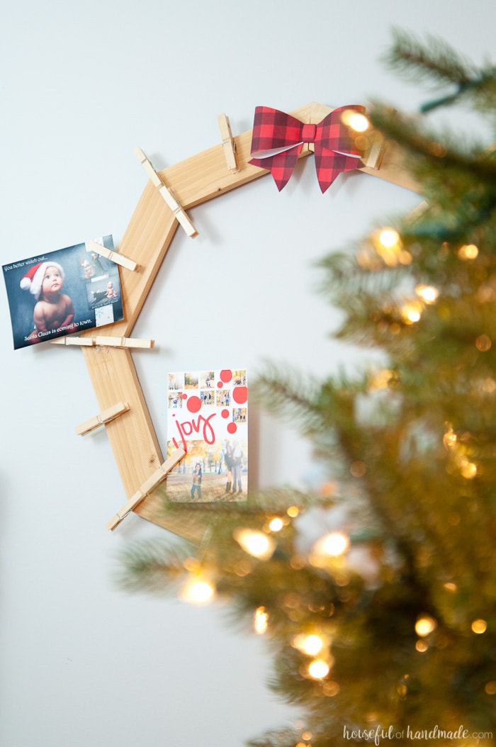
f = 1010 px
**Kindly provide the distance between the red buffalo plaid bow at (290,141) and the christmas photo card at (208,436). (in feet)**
1.3

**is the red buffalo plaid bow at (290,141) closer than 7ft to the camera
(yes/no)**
yes

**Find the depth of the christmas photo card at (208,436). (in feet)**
4.5

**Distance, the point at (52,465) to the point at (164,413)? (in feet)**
0.7

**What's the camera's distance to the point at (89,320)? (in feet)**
4.8

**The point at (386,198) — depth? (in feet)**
4.3

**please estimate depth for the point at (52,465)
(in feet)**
4.9

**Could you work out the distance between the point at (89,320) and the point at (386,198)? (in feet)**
1.5

